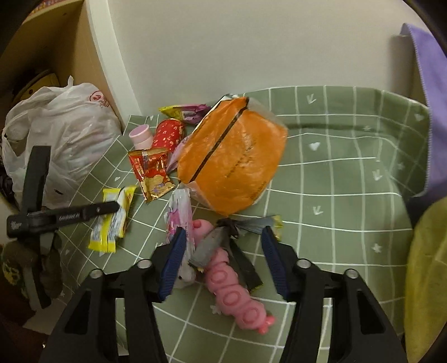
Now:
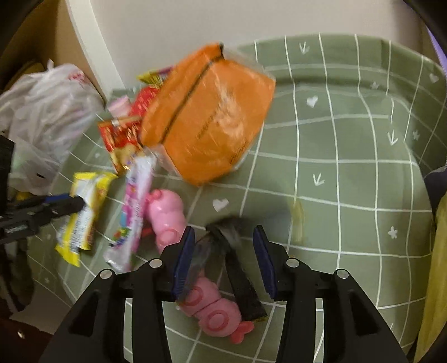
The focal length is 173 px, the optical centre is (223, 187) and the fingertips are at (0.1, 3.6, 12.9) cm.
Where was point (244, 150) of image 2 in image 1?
[263, 189]
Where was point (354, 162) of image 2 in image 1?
[346, 195]
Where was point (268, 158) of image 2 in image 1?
[279, 193]
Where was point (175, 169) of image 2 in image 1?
[207, 202]
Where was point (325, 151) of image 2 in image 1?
[323, 187]
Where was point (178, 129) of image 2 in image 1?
[209, 169]
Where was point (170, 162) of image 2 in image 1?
[203, 196]
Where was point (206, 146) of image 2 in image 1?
[232, 184]
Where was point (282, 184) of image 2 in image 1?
[289, 214]
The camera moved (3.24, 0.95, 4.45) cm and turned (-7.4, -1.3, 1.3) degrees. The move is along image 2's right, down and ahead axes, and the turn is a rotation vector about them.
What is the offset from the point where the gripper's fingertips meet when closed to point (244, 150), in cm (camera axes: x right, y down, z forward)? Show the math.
Same point in image 1: (263, 189)
Lens distortion: small
Corrected for the turn = (263, 189) rotated by (7.4, 1.3, -1.3) degrees = (267, 166)
Shift in x = 267 − 244 = 23 px
Pixels from centre = 267 − 223 = 44 px
Depth = (focal length × move right − pixels from centre × move ahead) ÷ shift = (173 × 3.24 − 44 × 4.45) ÷ 23 = (560.52 − 195.8) ÷ 23 = 364.72 ÷ 23 = 15.9 cm
Right of the camera = (x − centre x) × depth ÷ focal length = (244 − 223) × 15.9 ÷ 173 = 1.9 cm
Down from the camera = (y − centre y) × depth ÷ focal length = (150 − 187) × 15.9 ÷ 173 = -3.4 cm
From the fingertips = (right, down, depth) − fingertips = (1.9, -3.4, 15.9) − (0.1, 3.6, 12.9) = (1.8, -7.0, 3.0) cm
Is that point where the fingertips would close? no
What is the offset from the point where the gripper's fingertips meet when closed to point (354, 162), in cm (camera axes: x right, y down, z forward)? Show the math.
Same point in image 1: (346, 195)
Lens distortion: too large to triangulate
Depth ≈ 14.0 cm
Right of the camera ≈ 13.7 cm
Down from the camera ≈ -2.6 cm
From the fingertips = (right, down, depth) − fingertips = (13.7, -2.6, 14.0) − (0.1, 3.6, 12.9) = (13.6, -6.2, 1.1) cm
Is that point where the fingertips would close? no
